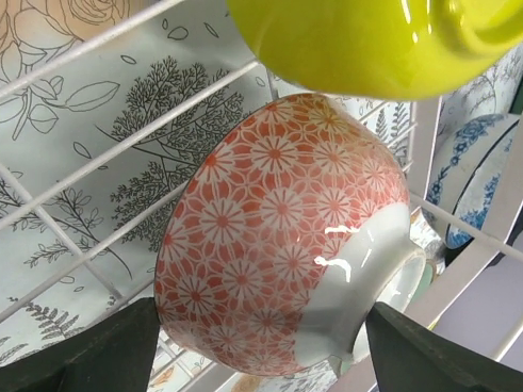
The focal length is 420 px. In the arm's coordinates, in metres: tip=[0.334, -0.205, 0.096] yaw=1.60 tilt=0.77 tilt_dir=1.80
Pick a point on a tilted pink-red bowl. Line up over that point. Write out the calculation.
Tilted pink-red bowl: pixel (284, 234)
Going straight down, the gripper lands at: (261, 310)
Offset right in the image ≈ -0.002 m
Offset up in the image ≈ 0.042 m
Image right, in the arm's axes = (cos(yaw), sin(yaw)) = (cos(1.60), sin(1.60)) = (-0.029, 1.000)
Image up, in the arm's axes = (-sin(yaw), cos(yaw)) = (-1.000, -0.029)
Move = offset right × image right + offset up × image up = -0.002 × (-0.029, 1.000) + 0.042 × (-1.000, -0.029) = (-0.042, -0.003) m
New position = tip + move = (0.334, -0.205) + (-0.042, -0.003) = (0.292, -0.208) m
Distance to move = √((-0.042)² + (-0.003)²) = 0.042 m
Lined up before the move (within 0.02 m)? 0.042 ≥ 0.02, so no
